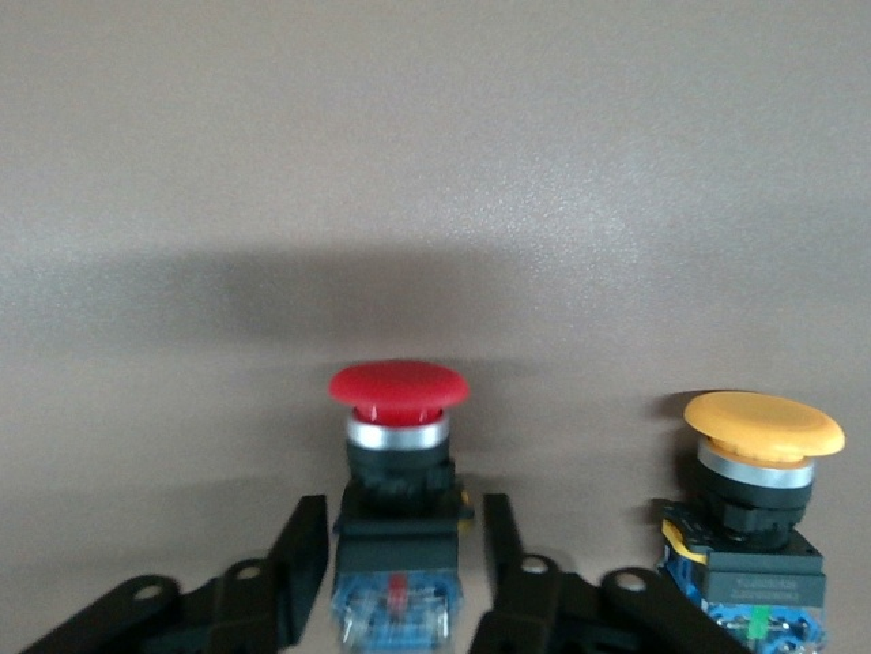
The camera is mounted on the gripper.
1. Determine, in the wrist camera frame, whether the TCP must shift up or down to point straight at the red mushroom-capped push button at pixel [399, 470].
Camera frame says up.
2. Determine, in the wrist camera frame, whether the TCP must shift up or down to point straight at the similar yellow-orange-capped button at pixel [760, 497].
Camera frame says up.
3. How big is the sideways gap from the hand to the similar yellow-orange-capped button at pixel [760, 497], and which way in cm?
9.6 centimeters to the right.
